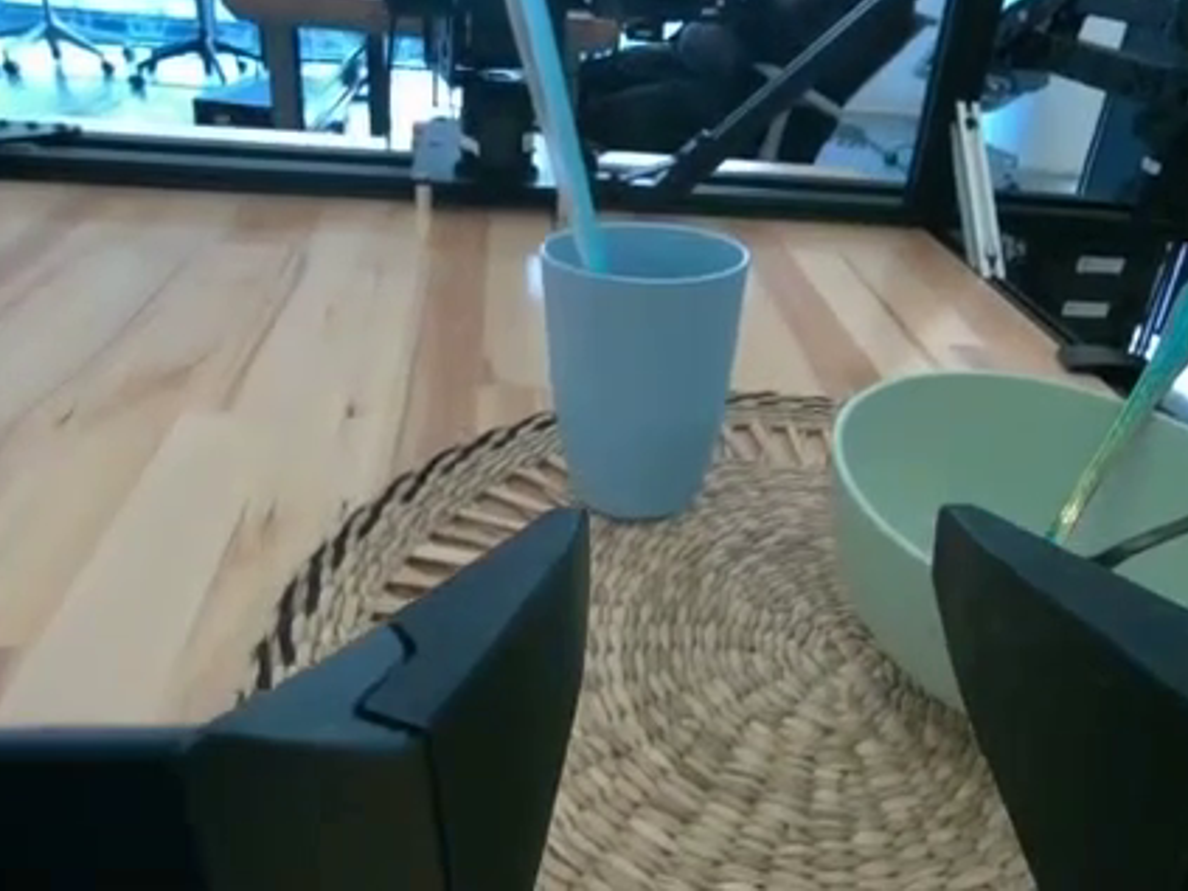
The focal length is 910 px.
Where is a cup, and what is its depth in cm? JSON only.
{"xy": [644, 316], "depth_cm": 31.5}
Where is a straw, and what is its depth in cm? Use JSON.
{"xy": [532, 51], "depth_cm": 28.0}
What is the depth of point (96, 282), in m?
0.517
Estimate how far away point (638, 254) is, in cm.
36.6
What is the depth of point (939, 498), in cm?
34.1
